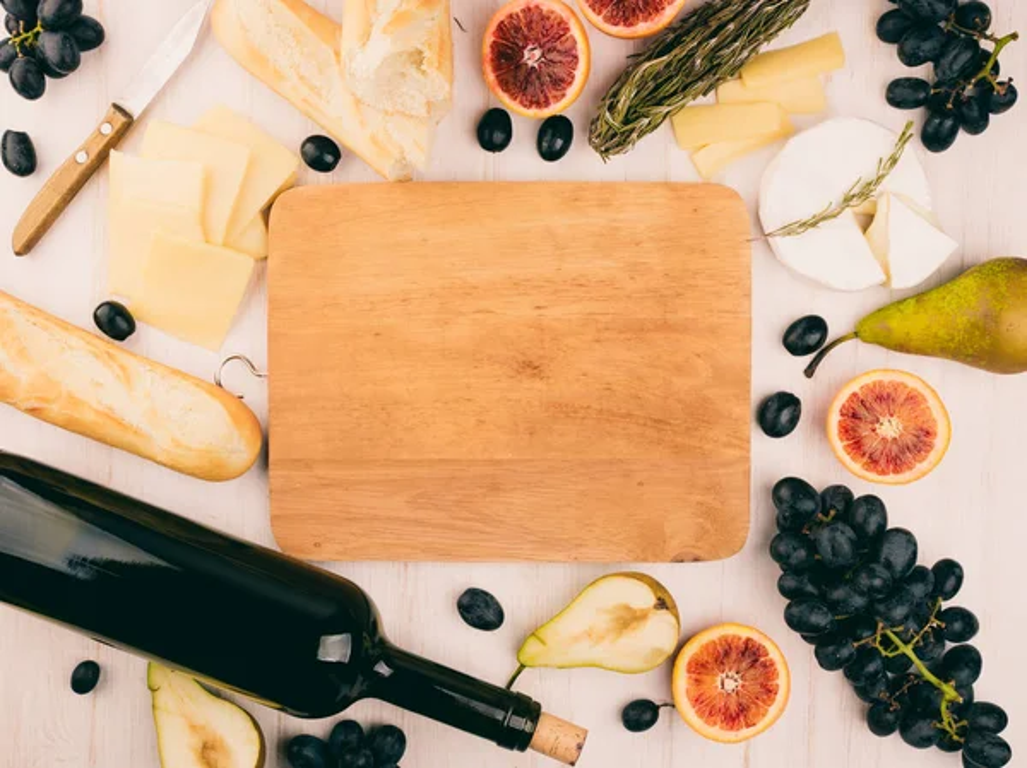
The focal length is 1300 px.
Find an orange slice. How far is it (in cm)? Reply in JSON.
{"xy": [731, 683], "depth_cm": 75.6}
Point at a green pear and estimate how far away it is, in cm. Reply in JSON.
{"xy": [608, 628], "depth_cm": 75.3}
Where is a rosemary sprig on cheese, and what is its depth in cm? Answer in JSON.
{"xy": [851, 194], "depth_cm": 74.1}
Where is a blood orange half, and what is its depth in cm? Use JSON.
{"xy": [889, 428], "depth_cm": 74.7}
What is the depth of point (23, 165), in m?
0.757
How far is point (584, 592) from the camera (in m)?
0.752
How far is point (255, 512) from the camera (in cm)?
77.3
